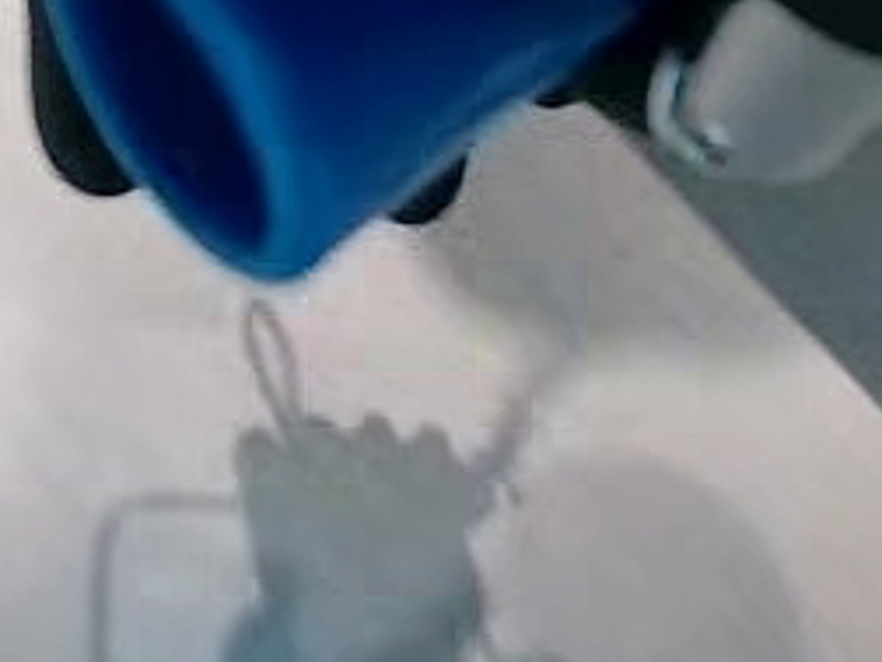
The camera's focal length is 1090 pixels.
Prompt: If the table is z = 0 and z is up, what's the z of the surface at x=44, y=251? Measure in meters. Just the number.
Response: 0.000

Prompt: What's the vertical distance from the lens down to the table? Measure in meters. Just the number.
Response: 0.377

